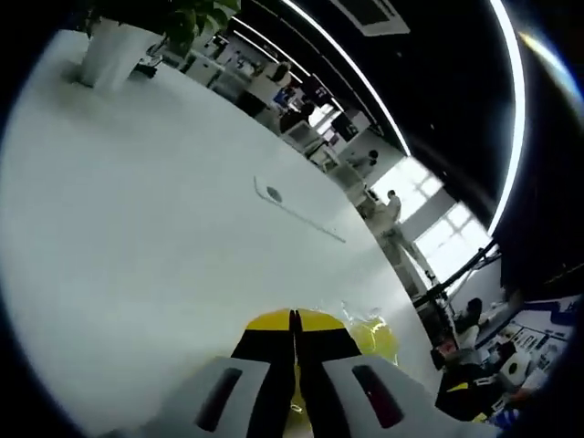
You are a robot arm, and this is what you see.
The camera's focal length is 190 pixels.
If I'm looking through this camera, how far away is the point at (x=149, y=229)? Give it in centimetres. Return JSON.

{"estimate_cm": 14.1}

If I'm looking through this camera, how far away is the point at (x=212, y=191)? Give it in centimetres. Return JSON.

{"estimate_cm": 25.1}

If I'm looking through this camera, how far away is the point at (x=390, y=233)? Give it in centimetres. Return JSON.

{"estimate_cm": 466.3}

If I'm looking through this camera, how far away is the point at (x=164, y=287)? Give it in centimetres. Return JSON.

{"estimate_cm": 12.2}

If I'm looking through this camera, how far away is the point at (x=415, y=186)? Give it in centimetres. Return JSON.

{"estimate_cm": 469.7}

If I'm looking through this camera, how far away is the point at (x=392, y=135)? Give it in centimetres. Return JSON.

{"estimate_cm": 553.2}

